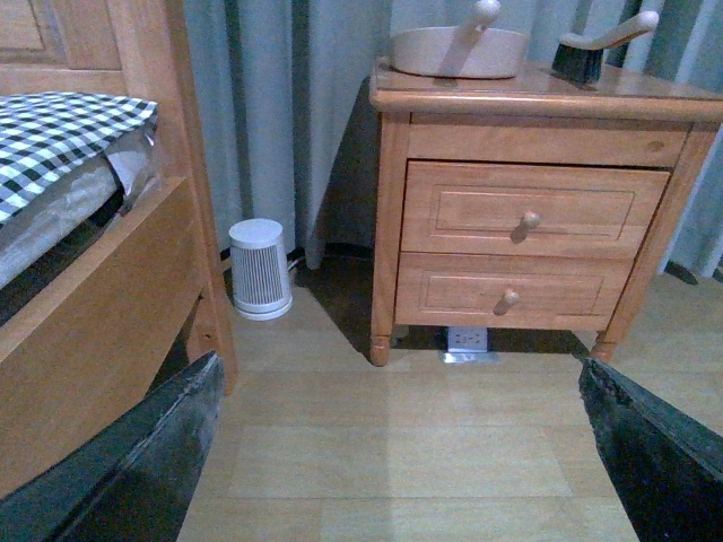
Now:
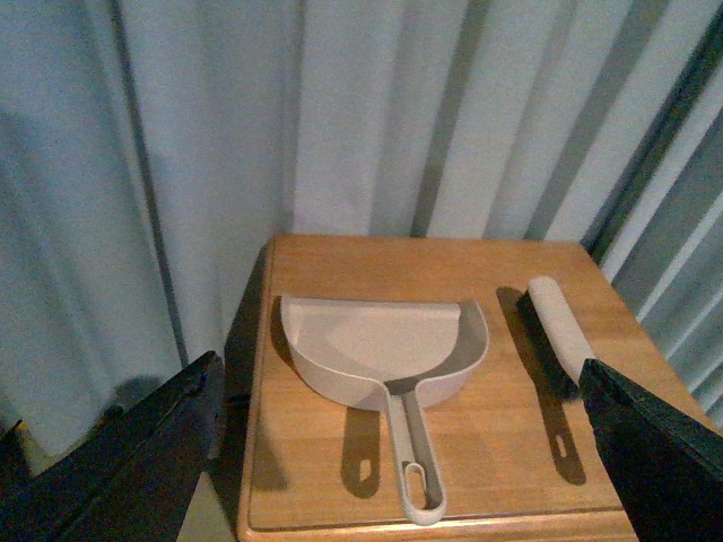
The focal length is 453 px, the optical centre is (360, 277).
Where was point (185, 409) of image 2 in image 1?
on the gripper
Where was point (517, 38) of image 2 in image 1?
out of view
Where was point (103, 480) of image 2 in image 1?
on the gripper
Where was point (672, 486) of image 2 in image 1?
on the gripper
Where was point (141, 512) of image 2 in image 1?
on the gripper
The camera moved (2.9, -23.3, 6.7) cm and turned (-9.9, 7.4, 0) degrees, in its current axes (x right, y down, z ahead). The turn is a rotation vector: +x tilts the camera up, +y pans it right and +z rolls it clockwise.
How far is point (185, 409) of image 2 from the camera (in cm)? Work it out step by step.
Match in image 1: it moves with the camera, so can't triangulate
Depth: about 8.3 cm
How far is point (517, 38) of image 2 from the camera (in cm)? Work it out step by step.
Match in image 1: out of view, so can't triangulate
Depth: about 50.0 cm
